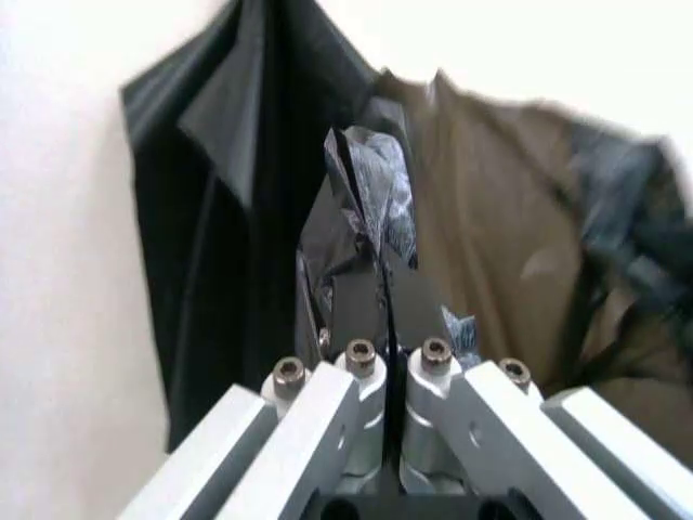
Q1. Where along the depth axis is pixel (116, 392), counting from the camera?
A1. Roughly 370 millimeters

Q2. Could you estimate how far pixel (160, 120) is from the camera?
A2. Roughly 280 millimeters

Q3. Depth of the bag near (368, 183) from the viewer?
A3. Roughly 136 millimeters

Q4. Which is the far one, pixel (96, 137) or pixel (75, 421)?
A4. Pixel (75, 421)

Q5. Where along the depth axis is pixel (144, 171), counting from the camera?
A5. Roughly 287 millimeters

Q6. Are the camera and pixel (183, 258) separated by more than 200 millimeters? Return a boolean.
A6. True

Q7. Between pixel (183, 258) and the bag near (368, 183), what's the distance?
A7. Roughly 236 millimeters

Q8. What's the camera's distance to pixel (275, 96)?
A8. Roughly 319 millimeters

